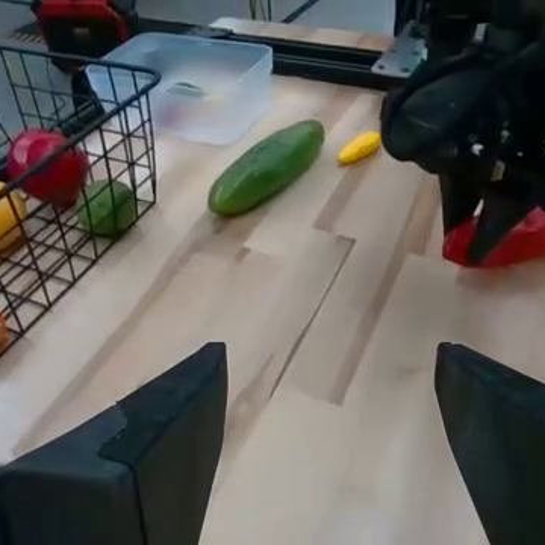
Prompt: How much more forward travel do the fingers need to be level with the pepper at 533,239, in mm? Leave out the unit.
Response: 269

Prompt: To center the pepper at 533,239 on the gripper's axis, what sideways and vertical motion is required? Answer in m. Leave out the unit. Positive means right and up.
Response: 0.178, -0.046

